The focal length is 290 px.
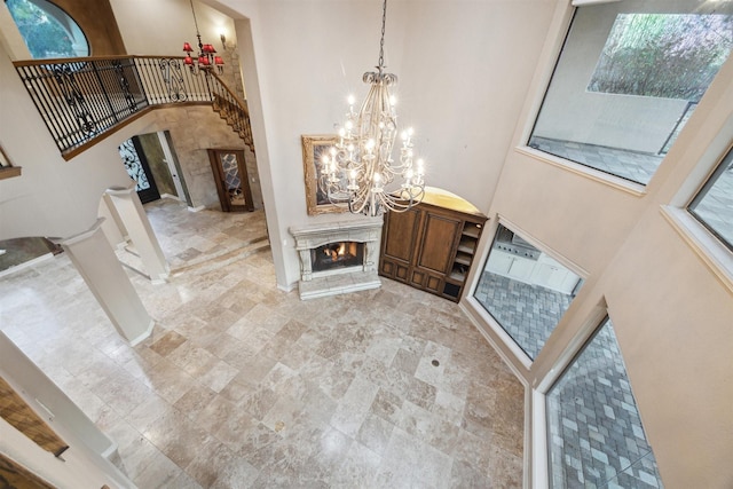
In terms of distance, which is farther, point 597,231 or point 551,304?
point 551,304

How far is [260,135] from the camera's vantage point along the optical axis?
451 cm

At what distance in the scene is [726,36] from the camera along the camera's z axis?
2.32 m

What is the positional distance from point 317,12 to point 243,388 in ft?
18.3

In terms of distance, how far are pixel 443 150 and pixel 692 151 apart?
122 inches

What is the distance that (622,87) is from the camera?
3.24 meters

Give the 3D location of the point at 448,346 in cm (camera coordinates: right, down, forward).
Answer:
(148, 185, 519)

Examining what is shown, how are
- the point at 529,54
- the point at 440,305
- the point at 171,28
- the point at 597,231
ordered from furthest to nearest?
the point at 171,28, the point at 440,305, the point at 529,54, the point at 597,231

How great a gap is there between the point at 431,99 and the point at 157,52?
7931 millimetres

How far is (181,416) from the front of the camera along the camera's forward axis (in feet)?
13.2

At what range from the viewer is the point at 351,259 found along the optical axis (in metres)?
6.65

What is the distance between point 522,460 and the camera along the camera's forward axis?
373 cm

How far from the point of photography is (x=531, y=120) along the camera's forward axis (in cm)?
406

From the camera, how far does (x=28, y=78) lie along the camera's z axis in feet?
10.8

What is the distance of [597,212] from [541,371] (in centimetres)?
244

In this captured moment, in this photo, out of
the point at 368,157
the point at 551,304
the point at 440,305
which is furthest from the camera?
the point at 440,305

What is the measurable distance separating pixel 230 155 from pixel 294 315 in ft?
18.0

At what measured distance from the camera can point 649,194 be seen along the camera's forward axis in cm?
265

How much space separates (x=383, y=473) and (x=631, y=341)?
10.2 ft

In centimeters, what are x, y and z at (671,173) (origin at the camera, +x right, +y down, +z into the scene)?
(261, -61, 245)

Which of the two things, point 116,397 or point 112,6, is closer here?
point 116,397

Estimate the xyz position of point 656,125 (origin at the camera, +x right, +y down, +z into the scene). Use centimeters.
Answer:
(291, -119, 287)

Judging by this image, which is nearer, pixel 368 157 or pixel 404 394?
pixel 368 157
